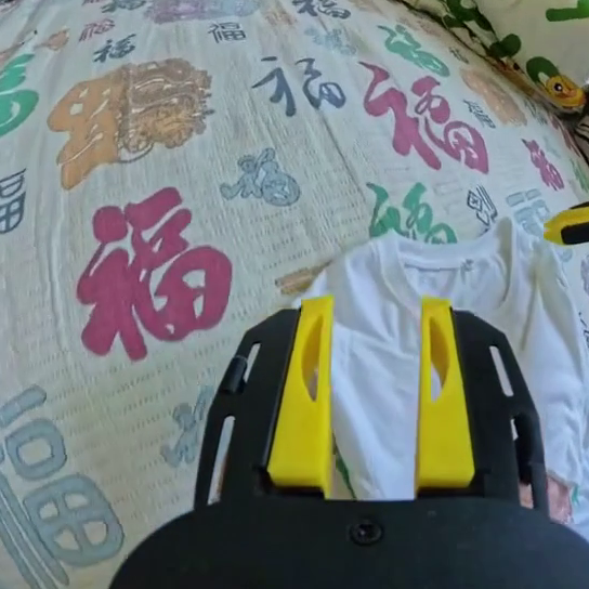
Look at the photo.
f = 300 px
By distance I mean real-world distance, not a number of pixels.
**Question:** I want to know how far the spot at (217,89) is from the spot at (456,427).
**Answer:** The segment joining the spot at (217,89) and the spot at (456,427) has a length of 0.377 m.

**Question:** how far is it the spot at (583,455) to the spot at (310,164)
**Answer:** The spot at (583,455) and the spot at (310,164) are 0.510 m apart.

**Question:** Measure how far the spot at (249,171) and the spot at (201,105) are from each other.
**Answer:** From the spot at (249,171) to the spot at (201,105) it is 0.106 m.

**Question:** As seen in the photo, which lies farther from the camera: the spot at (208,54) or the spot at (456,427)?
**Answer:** Of the spot at (208,54) and the spot at (456,427), the more distant from the viewpoint is the spot at (208,54).

